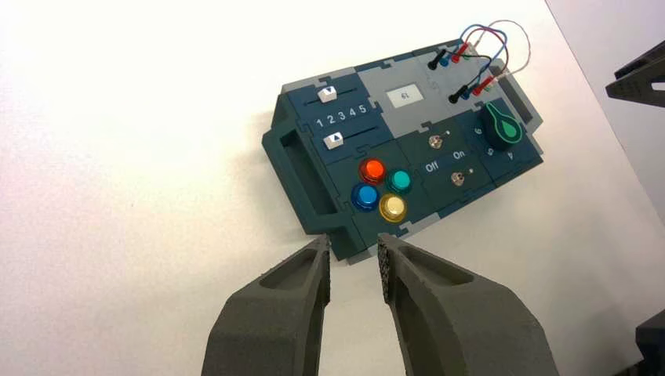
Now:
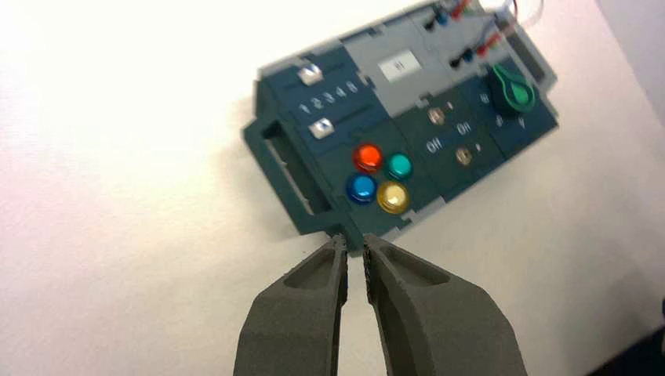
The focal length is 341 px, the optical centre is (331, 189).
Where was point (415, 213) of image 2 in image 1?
[412, 224]
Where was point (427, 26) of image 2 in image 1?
[431, 65]
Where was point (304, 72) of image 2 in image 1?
[321, 91]
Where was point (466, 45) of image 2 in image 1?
[463, 84]
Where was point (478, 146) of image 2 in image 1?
[471, 171]
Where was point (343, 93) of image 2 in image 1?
[353, 113]
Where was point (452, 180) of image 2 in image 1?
[446, 198]
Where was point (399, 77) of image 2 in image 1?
[404, 105]
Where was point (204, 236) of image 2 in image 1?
[213, 232]
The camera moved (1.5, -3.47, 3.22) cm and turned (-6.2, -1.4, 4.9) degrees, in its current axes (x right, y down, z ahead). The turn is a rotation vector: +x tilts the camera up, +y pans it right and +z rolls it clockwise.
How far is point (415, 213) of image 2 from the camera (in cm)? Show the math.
Match in image 1: (412, 224)
Lens distortion: small
With the camera's turn undone = (412, 224) rotated by (6.2, 1.4, -4.9) degrees = (422, 180)
Disparity in y = 180 − 213 = -33 px
Pixels from centre = 180 − 189 = -9 px
Depth = (focal length × move down − pixels from centre × move ahead) / disparity = (341 × (-3.47) − (-9) × 3.22) / (-33) = (-1183.27 − (-28.98)) / (-33) = -1154.29 / (-33) = 35.0 cm
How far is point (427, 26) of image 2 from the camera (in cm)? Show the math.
Match in image 1: (431, 65)
Lens distortion: small
With the camera's turn undone = (431, 65) rotated by (6.2, 1.4, -4.9) degrees = (432, 11)
Disparity in y = 11 − 26 = -15 px
Pixels from centre = 11 − 189 = -178 px
Depth = (focal length × move down − pixels from centre × move ahead) / disparity = (341 × (-3.47) − (-178) × 3.22) / (-15) = (-1183.27 − (-573.16)) / (-15) = -610.11 / (-15) = 40.7 cm
